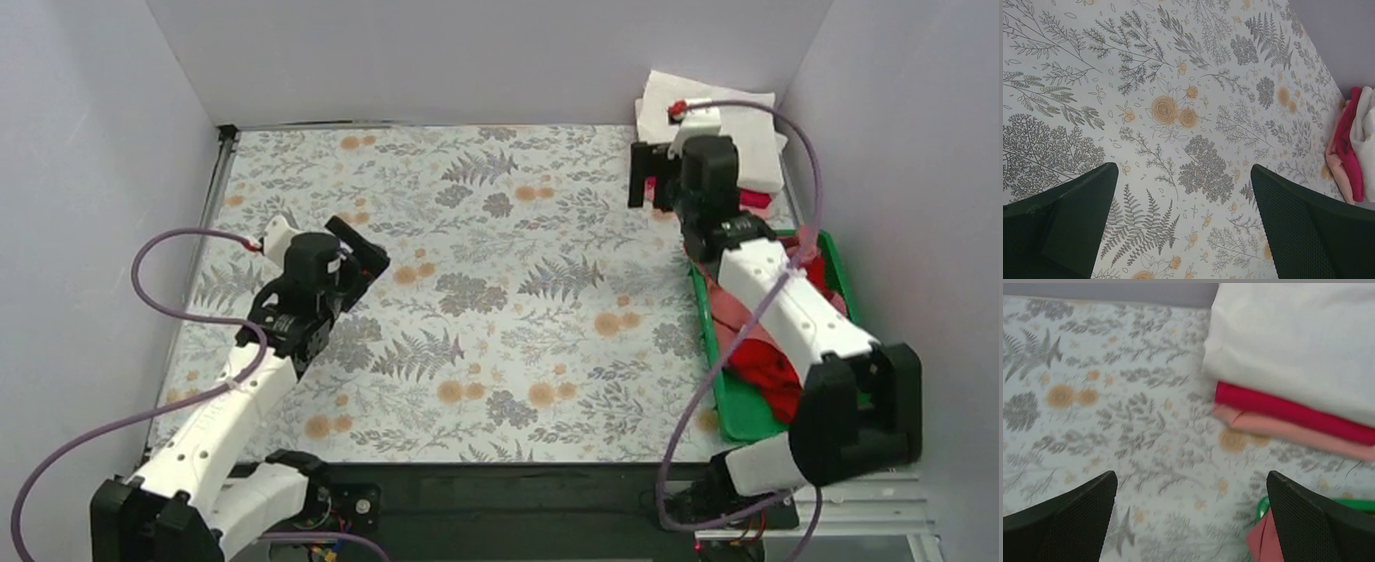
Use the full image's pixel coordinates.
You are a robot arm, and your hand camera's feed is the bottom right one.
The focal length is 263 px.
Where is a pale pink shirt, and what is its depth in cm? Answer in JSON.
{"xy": [1294, 431], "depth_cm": 35.4}
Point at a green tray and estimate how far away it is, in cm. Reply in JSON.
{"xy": [1372, 505], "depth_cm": 29.1}
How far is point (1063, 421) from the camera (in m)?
0.375
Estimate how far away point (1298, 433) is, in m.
0.355
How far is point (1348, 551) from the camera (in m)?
0.070
